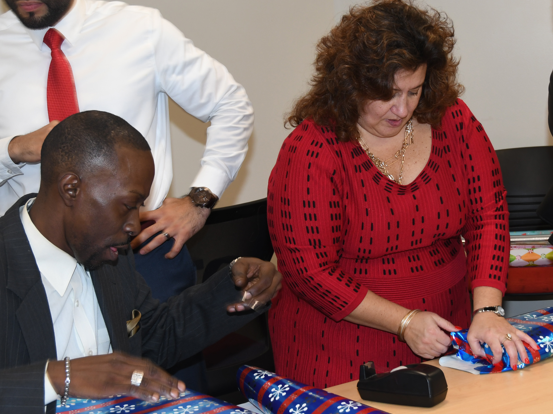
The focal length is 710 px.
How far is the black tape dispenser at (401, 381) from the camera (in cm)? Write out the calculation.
Edges: (358, 380), (447, 389)
Real size ≈ 18.9 cm
Size in the image = √((447 - 358)² + (389 - 380)²) = 89 px
Depth = focal length · real size / size in the image = 710 · 18.9 / 89 = 150.8 cm
